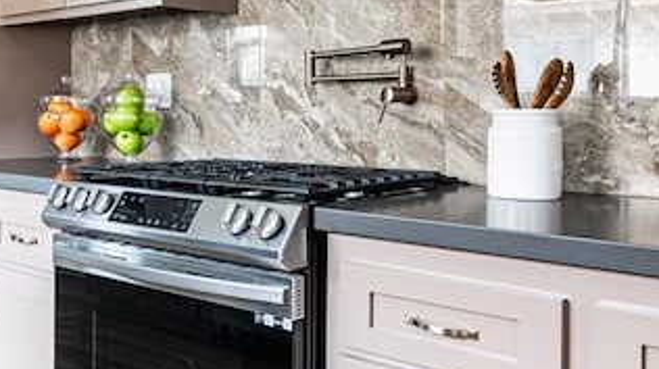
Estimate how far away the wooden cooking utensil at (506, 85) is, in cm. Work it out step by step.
Opposite edges: (504, 55), (514, 109)
Actual size ~ 11.1 cm
Size in pixels = sqrt((514 - 504)**2 + (109 - 55)**2) = 55 px
Focal length ~ 880 px
Depth = focal length * actual size / size in pixels = 880 * 11.1 / 55 = 177.6 cm
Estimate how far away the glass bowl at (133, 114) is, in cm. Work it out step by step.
Opposite edges: (109, 93), (146, 148)
Actual size ~ 20.5 cm
Size in pixels = sqrt((146 - 109)**2 + (148 - 93)**2) = 66 px
Depth = focal length * actual size / size in pixels = 880 * 20.5 / 66 = 273.3 cm
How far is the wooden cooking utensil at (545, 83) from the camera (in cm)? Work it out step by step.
Opposite edges: (559, 58), (535, 108)
Actual size ~ 11.1 cm
Size in pixels = sqrt((559 - 535)**2 + (108 - 58)**2) = 55 px
Depth = focal length * actual size / size in pixels = 880 * 11.1 / 55 = 177.6 cm
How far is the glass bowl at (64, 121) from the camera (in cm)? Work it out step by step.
Opposite edges: (43, 105), (83, 138)
Actual size ~ 16.6 cm
Size in pixels = sqrt((83 - 43)**2 + (138 - 105)**2) = 52 px
Depth = focal length * actual size / size in pixels = 880 * 16.6 / 52 = 280.9 cm
